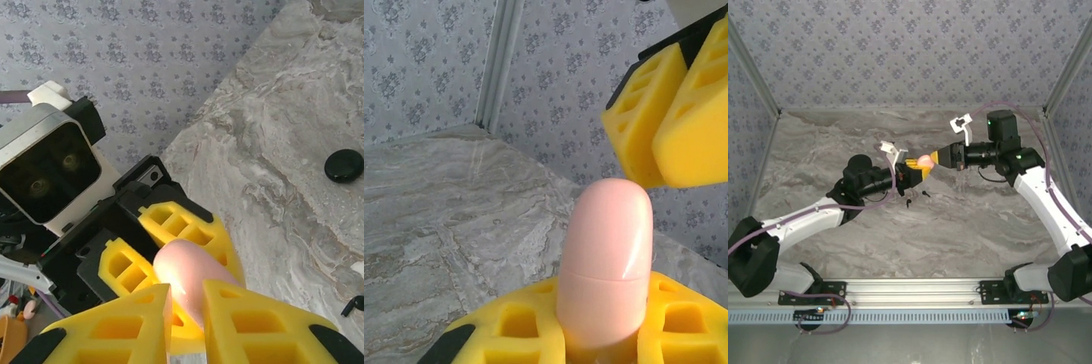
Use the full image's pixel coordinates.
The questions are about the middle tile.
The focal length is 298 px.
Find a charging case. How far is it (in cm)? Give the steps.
Location: (606, 250)
Opposite edges: (595, 348), (617, 178)
Apparent size = sqrt((617 - 595)**2 + (348 - 178)**2) = 171 px
Physical size ~ 3.6 cm
Depth = focal length * physical size / apparent size = 298 * 3.6 / 171 = 6.3 cm
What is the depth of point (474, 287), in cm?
37.4
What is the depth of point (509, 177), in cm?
59.8
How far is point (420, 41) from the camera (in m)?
0.538
